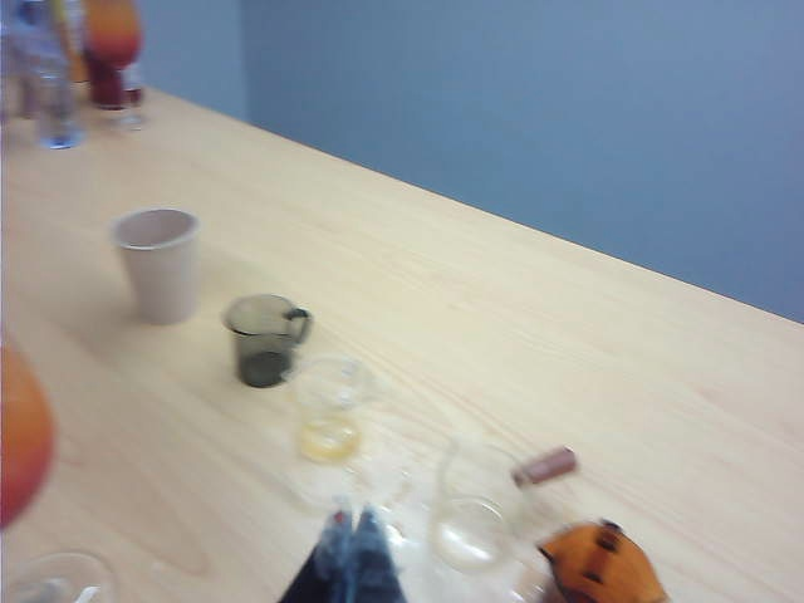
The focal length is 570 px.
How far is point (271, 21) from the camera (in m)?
1.91
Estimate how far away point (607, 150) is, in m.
1.46
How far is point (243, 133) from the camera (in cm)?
98.1
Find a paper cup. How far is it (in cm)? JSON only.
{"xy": [173, 269], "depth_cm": 51.5}
